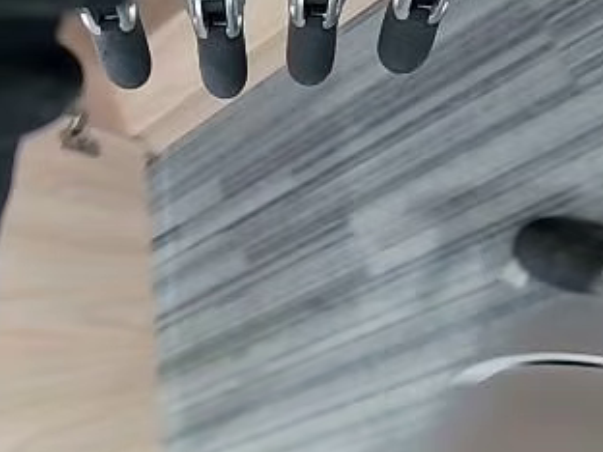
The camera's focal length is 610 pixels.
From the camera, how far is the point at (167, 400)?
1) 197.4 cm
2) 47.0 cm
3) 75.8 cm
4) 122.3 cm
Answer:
3) 75.8 cm
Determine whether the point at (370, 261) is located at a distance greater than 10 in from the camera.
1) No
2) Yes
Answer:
2) Yes
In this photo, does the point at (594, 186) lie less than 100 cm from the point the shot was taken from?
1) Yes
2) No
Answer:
1) Yes
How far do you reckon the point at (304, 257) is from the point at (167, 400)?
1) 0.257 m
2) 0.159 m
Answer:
1) 0.257 m
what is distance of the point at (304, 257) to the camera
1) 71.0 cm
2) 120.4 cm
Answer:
1) 71.0 cm
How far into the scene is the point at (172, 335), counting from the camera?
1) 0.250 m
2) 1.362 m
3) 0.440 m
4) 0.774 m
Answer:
4) 0.774 m
